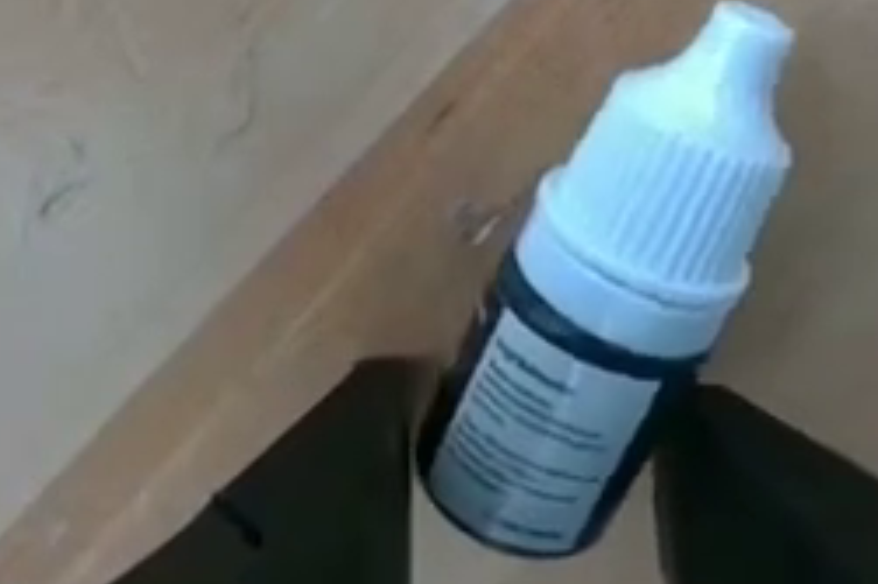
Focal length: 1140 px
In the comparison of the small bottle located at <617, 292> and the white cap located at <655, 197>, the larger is the small bottle.
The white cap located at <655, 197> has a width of 14 mm.
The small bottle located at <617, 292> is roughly 16 mm across.
